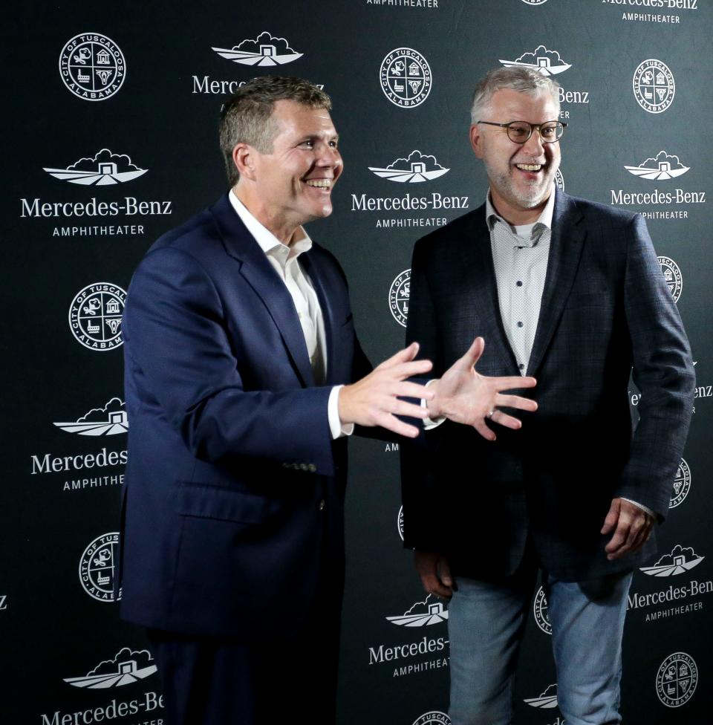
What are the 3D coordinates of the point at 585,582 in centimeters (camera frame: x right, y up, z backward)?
(54, -52, -208)

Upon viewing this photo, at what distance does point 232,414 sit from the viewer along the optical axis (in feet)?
5.44

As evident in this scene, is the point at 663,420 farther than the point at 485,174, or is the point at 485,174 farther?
the point at 485,174

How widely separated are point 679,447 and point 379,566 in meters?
1.33

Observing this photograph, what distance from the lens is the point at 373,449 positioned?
3076mm

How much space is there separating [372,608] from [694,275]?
6.05 feet

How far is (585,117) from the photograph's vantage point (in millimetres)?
3314

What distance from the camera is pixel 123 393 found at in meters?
2.66

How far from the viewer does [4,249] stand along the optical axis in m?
2.46

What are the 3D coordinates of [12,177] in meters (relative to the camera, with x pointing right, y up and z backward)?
(-0.95, 0.51, -2.46)

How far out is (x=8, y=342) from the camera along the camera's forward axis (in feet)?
8.19

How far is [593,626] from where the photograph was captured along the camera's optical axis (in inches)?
82.6

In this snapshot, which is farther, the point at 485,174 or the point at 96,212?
the point at 485,174

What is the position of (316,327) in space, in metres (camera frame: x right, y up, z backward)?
(-0.09, 0.08, -2.04)

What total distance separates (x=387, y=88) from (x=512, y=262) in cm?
107

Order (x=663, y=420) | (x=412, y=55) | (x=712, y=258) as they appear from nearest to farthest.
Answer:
(x=663, y=420) → (x=412, y=55) → (x=712, y=258)

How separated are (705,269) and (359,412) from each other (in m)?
2.53

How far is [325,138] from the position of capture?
199cm

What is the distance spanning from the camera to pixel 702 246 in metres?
3.59

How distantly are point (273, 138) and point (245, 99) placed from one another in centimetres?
12

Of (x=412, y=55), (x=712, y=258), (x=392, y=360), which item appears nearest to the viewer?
(x=392, y=360)

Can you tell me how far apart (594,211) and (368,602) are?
63.3 inches
